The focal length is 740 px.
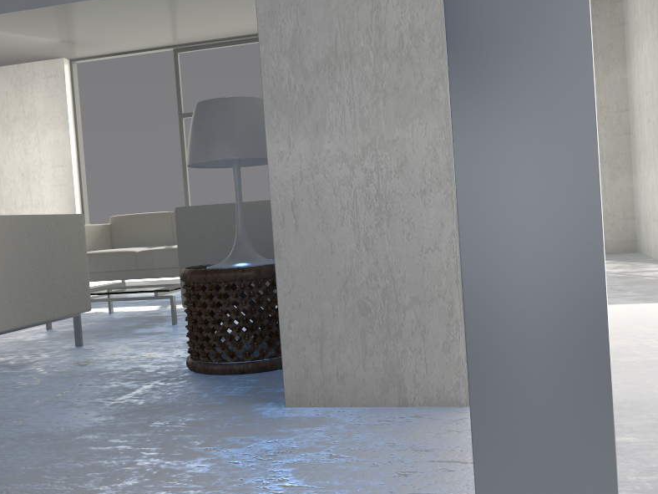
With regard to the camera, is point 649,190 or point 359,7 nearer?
point 359,7

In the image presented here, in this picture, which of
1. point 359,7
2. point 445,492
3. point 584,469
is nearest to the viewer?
point 584,469

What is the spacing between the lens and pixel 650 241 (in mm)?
6073

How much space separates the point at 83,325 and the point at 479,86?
394 cm

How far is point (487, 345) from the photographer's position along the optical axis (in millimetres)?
547

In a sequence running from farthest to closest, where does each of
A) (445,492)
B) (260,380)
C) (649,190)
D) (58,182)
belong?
(58,182), (649,190), (260,380), (445,492)

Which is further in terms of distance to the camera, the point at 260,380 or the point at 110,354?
the point at 110,354

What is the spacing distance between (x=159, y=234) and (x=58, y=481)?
472 centimetres

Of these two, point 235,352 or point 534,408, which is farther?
point 235,352

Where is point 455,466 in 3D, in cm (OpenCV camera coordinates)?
(24, 42, 141)

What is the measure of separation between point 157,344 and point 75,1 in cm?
264

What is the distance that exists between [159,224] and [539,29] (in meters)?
5.79

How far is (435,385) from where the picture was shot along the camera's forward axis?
1.86 metres

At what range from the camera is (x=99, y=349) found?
3.21 metres

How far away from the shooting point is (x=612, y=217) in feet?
22.6

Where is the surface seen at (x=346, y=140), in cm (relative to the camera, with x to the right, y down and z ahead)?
(5, -27, 188)

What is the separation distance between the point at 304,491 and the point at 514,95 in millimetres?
995

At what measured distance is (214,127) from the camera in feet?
8.17

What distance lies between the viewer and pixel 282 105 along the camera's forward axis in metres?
1.92

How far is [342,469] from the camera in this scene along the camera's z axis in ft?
4.75

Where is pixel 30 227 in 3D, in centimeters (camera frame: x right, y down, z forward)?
(-119, -8, 298)

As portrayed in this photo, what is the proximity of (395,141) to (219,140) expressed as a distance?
0.83 metres

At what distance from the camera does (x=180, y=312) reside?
4473mm
